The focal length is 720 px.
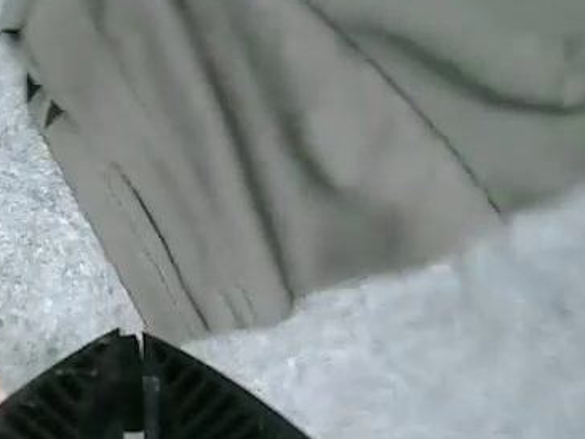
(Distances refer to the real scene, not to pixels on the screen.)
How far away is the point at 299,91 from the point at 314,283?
0.193ft

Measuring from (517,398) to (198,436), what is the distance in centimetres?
16.7

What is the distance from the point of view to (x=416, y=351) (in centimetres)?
23.5

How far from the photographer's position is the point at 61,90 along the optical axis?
0.630 feet

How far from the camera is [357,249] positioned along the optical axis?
219 millimetres

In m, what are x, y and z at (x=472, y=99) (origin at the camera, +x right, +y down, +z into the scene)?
(0.047, -0.032, 0.203)

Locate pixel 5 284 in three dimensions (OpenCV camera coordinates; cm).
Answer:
(-8.8, 2.0, 21.3)

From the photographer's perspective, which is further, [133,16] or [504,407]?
[504,407]

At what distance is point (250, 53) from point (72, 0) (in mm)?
48

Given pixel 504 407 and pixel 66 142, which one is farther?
pixel 504 407

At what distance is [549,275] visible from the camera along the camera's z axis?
22.7cm

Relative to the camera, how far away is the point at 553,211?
0.717 ft

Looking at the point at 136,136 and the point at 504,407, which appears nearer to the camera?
the point at 136,136

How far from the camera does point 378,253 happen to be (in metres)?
0.22

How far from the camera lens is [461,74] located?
20.0 cm

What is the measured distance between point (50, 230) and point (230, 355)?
0.07 metres

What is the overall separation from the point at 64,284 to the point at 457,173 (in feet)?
0.39

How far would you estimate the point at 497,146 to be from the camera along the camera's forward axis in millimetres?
209

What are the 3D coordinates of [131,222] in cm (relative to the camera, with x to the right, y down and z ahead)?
(-4.7, 0.1, 20.9)

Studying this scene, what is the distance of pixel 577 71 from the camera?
7.98 inches

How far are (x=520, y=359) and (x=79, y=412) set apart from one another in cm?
17.1
